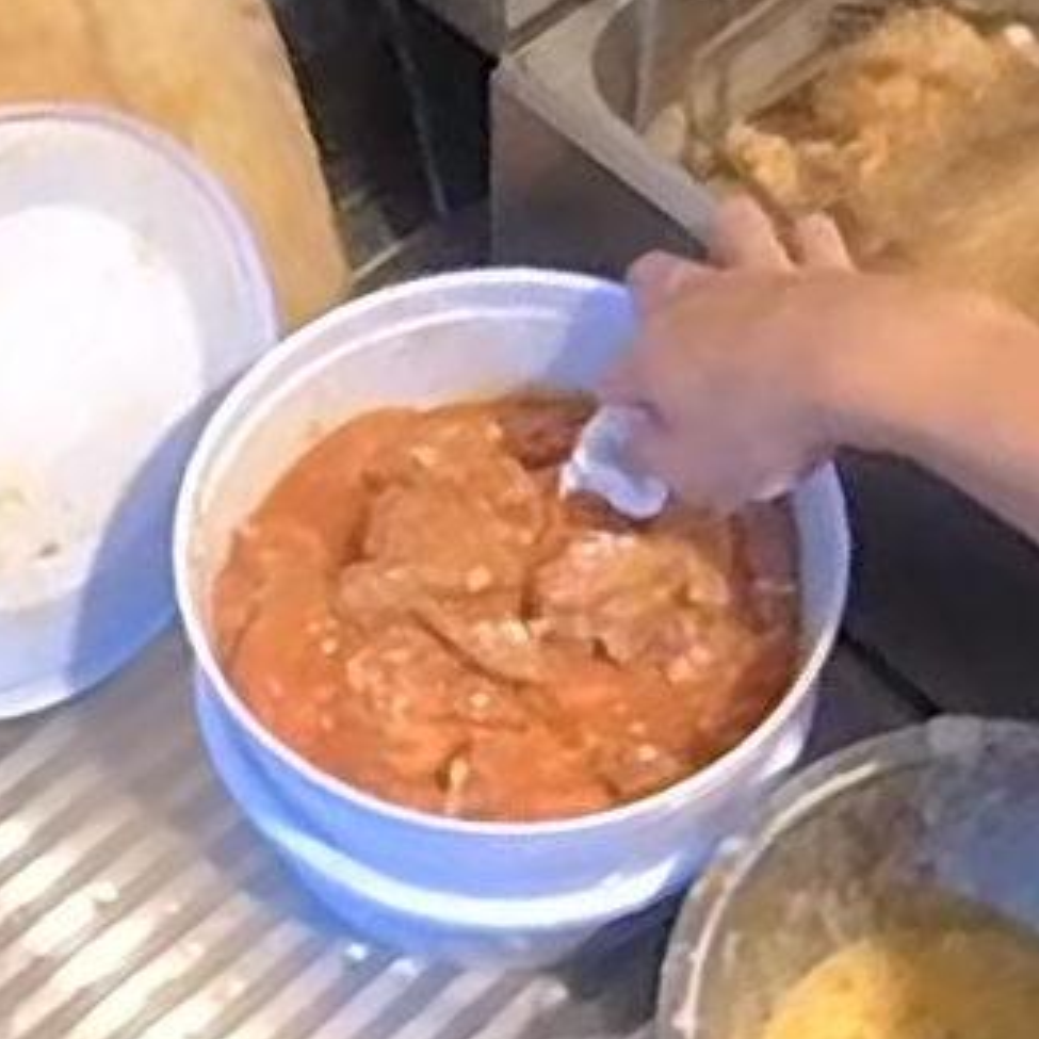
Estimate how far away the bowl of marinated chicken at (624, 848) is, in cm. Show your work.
Endpoints: (499, 268), (499, 965)
True span ~ 23.9 cm
Span in pixels = 965 - 268 = 697 px
Focal length ~ 1990 px
Depth = focal length * true span / span in pixels = 1990 * 23.9 / 697 = 68.2 cm
